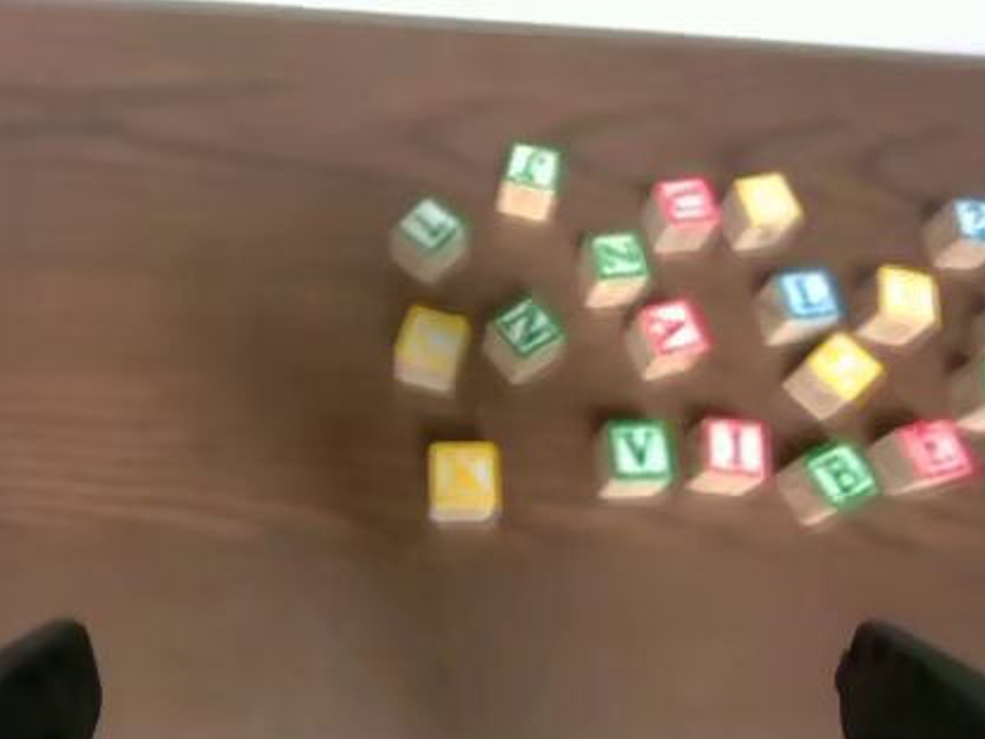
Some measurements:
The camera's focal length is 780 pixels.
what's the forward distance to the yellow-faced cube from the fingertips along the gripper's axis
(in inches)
9.3
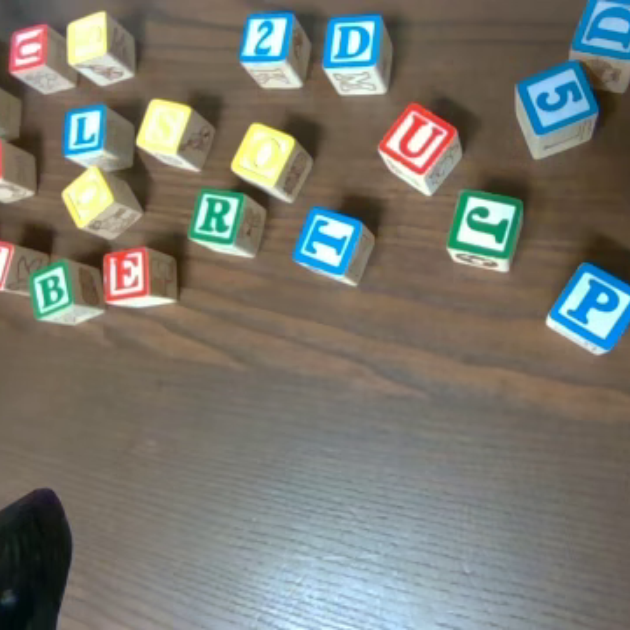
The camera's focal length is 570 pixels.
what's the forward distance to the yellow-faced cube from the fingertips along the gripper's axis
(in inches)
9.6
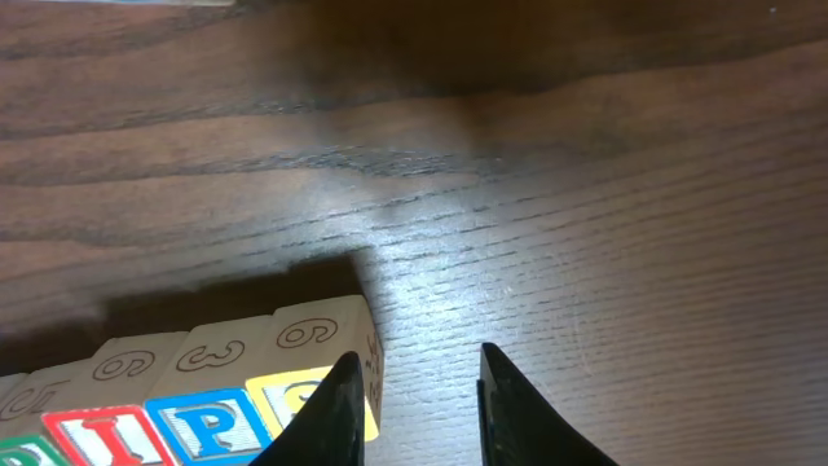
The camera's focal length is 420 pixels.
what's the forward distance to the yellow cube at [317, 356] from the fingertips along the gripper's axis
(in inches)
0.6
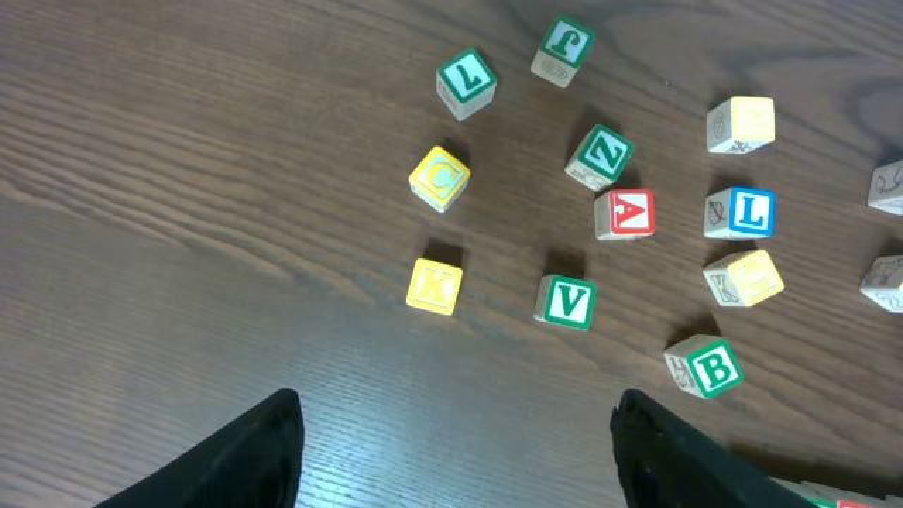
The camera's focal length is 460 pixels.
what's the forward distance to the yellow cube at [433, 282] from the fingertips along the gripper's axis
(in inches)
7.1
